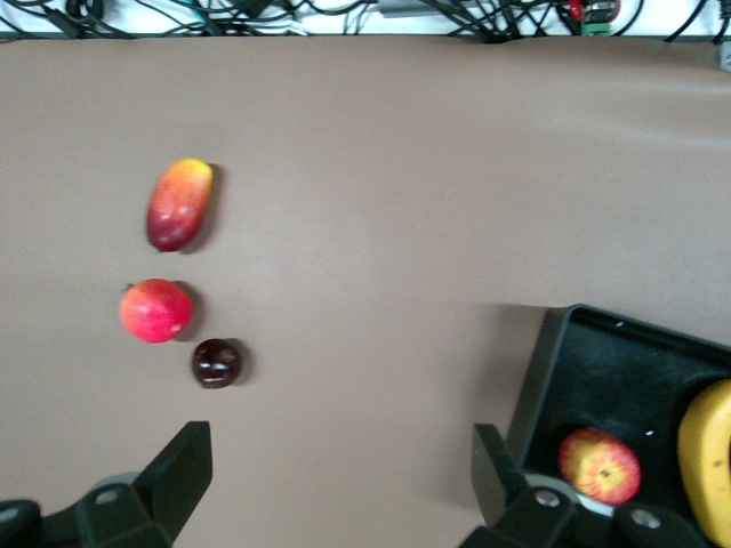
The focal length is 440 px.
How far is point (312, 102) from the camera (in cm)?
55.3
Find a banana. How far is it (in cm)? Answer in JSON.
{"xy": [704, 433], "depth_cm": 46.0}
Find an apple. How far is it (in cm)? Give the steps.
Position in the image: (597, 465)
Edge pixels: (585, 493), (615, 438)
Size in the image = √((615 - 585)² + (493 - 438)²) = 63 px
True size ≈ 6.5 cm
Depth = focal length × true size / size in the image = 440 × 6.5 / 63 = 45.4 cm
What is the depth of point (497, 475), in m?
0.118
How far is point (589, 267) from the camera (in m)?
0.512
